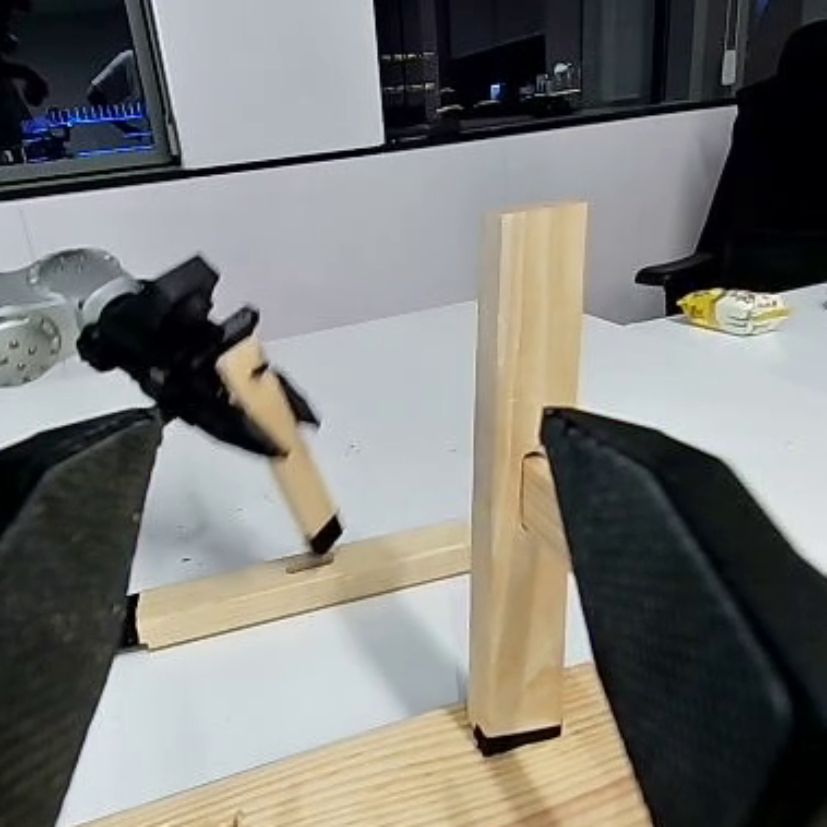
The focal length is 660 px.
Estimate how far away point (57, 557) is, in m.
0.07
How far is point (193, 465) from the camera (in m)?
0.58
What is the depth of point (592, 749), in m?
0.27
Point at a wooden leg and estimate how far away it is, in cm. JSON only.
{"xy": [533, 249], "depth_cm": 24.0}
